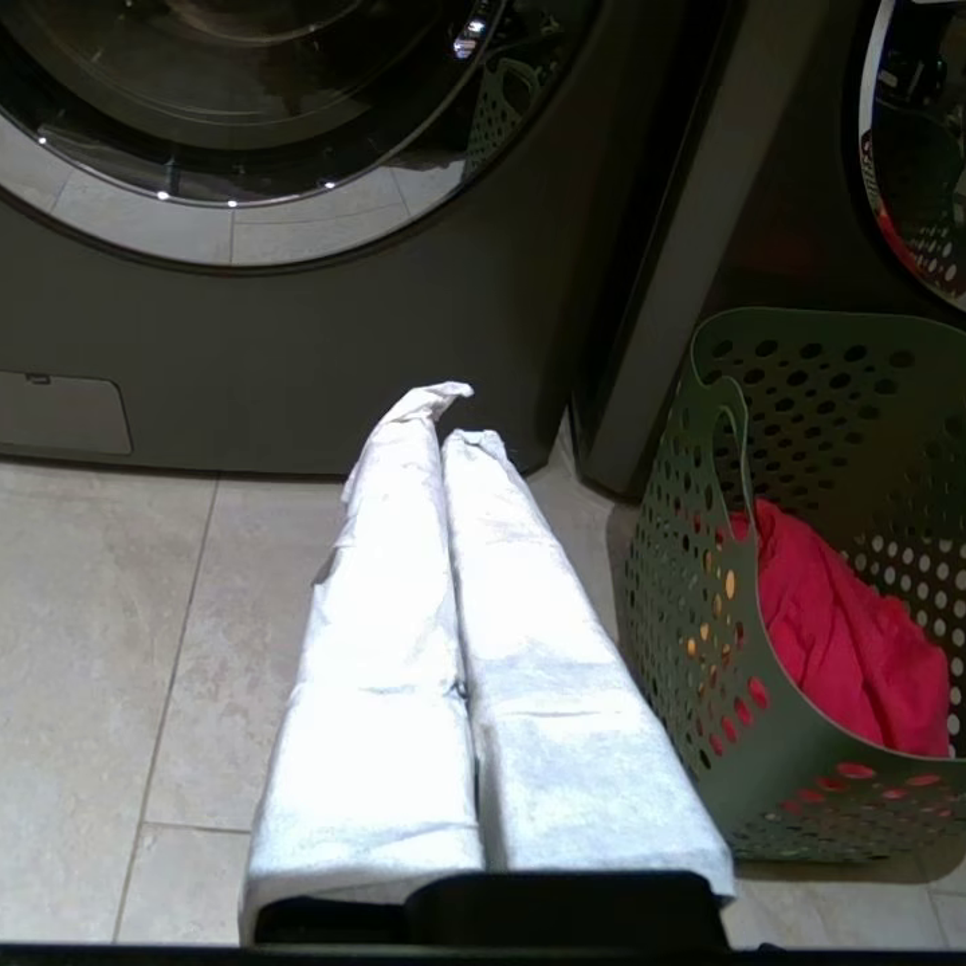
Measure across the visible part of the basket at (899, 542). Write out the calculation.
Actual span ≈ 41.5 cm
Endpoints: (864, 314), (944, 833)
Span in the image = √((944 − 864)² + (833 − 314)²) = 525 px
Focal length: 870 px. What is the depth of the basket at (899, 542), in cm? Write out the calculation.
Distance from the camera = focal length × actual span / span in the image = 870 × 41.5 / 525 = 68.8 cm
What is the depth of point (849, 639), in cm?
70.8
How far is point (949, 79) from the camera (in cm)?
59.4
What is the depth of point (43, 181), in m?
0.698
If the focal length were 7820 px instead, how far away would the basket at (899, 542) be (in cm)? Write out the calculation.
Distance from the camera = focal length × actual span / span in the image = 7820 × 41.5 / 525 = 618.2 cm
